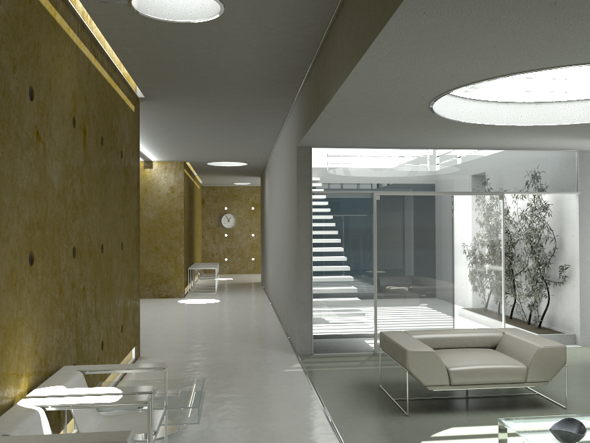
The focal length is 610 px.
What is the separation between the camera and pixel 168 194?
14.9 metres

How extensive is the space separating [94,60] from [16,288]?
2668mm

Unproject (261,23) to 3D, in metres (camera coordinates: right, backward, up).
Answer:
(-0.27, -5.03, 1.62)

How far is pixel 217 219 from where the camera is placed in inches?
900

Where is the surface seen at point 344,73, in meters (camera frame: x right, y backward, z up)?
(0.36, -4.50, 1.09)

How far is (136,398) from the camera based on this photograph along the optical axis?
349 centimetres

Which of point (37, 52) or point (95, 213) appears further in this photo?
point (95, 213)

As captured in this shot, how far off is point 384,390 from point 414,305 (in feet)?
7.15

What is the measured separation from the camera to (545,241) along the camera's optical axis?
857 centimetres

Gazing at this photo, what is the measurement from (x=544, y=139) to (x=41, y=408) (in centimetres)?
629

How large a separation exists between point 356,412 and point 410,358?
0.69m

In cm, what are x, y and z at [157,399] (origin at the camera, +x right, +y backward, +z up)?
(-107, -480, -138)

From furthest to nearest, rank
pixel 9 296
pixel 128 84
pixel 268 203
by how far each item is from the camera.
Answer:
pixel 268 203
pixel 128 84
pixel 9 296

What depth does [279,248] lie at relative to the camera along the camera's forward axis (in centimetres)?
1109

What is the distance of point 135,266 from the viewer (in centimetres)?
768

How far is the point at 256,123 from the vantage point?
382 inches

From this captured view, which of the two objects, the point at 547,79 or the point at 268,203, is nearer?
the point at 547,79

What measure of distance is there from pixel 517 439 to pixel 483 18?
3199mm

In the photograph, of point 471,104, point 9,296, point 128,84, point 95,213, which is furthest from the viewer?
point 128,84

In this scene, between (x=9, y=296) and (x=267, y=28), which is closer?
(x=9, y=296)

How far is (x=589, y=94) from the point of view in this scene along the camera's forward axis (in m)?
6.14

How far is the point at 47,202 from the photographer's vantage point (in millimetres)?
4084

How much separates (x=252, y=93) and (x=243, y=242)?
15.6 metres
